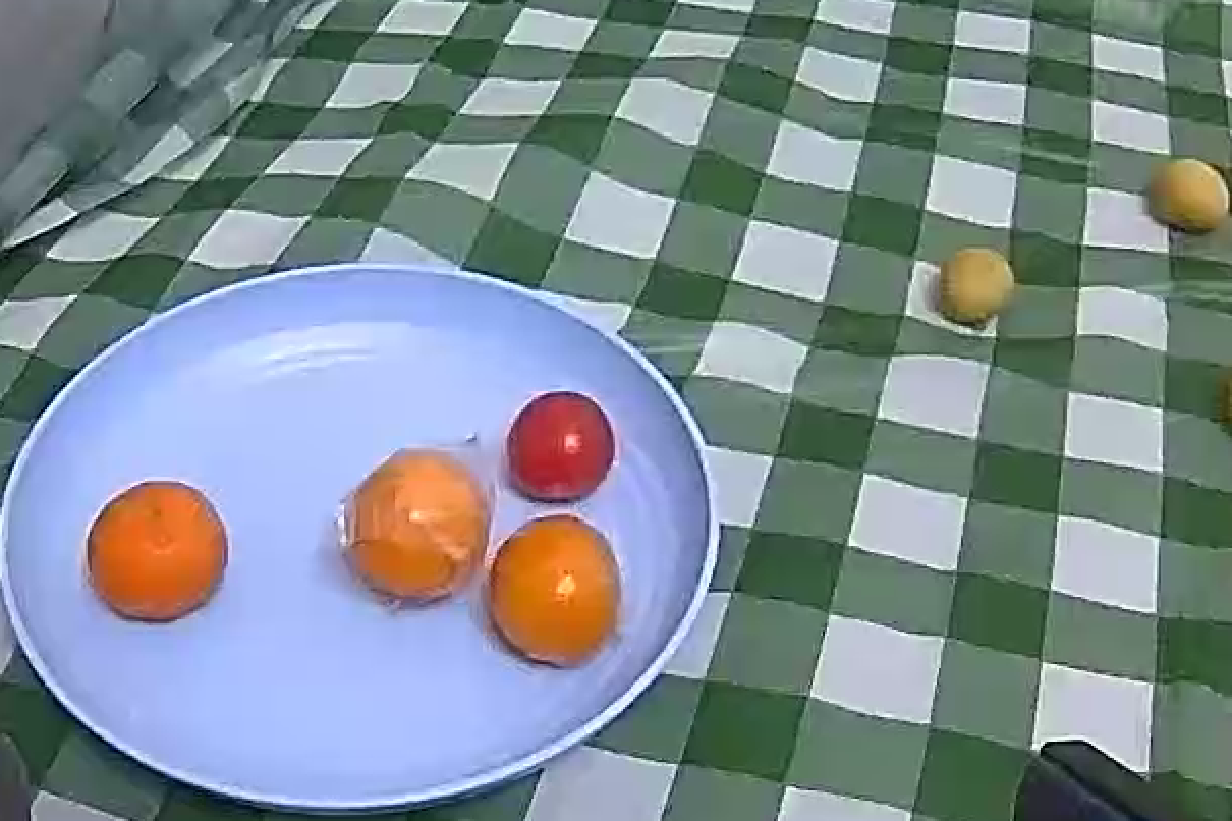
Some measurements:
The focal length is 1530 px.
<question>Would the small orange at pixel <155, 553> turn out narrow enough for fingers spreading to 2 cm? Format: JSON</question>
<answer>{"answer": false}</answer>
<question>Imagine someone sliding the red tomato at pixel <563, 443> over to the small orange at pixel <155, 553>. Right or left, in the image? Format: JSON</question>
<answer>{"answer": "left"}</answer>
